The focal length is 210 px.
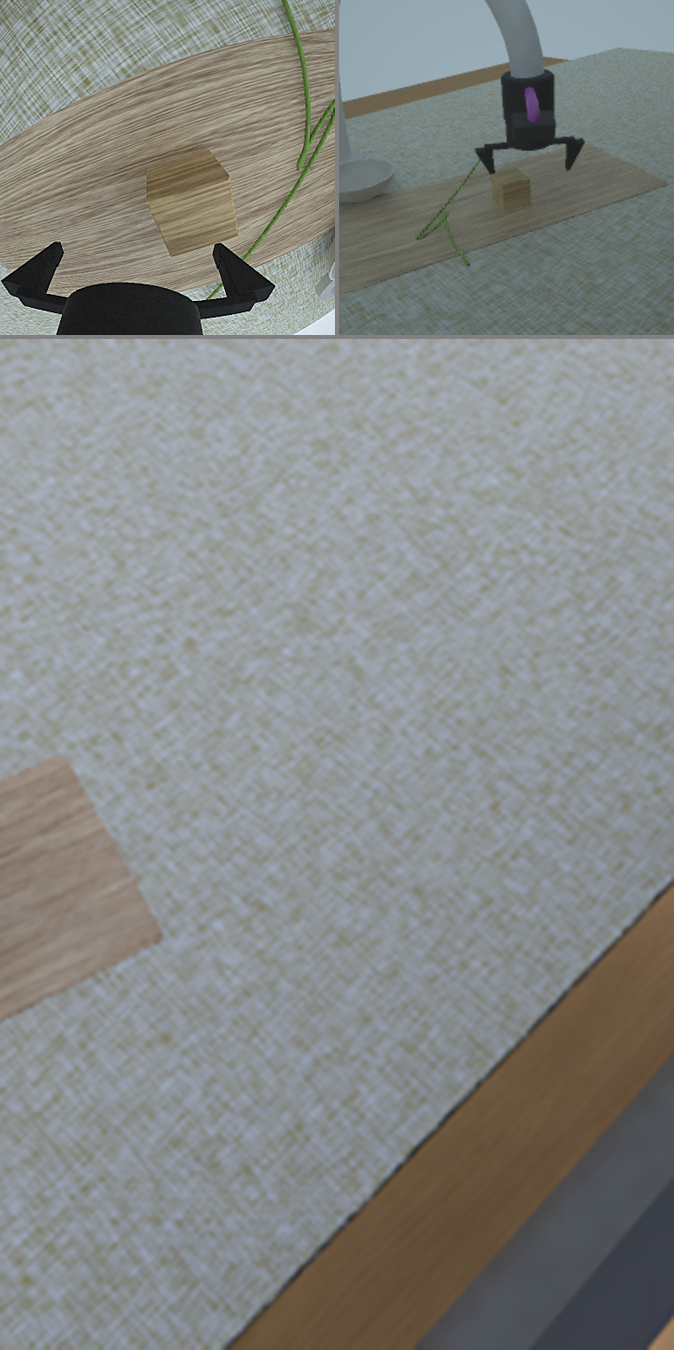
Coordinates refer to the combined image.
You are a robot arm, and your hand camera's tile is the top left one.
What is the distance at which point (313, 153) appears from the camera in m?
0.144

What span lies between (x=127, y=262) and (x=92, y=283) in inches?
2.29

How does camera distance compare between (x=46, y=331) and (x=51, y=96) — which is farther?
(x=46, y=331)

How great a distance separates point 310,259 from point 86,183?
10.93 inches

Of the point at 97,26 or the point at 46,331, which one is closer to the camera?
the point at 97,26

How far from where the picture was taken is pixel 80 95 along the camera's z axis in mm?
117

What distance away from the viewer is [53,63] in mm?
106

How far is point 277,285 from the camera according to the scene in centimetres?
22.5

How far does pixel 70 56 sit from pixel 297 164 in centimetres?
18.1

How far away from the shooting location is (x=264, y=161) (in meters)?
0.145

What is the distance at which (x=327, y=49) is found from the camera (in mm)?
112

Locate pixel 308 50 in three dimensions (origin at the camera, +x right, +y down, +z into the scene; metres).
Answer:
(0.105, -0.085, 0.112)

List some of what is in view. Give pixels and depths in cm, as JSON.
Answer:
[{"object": "block", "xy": [191, 202], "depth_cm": 10.2}]

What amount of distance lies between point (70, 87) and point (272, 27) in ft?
0.461

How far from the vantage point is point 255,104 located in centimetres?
12.7

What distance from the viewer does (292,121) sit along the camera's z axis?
0.133 metres

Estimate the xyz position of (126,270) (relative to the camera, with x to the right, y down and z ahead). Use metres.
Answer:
(-0.038, 0.097, 0.179)
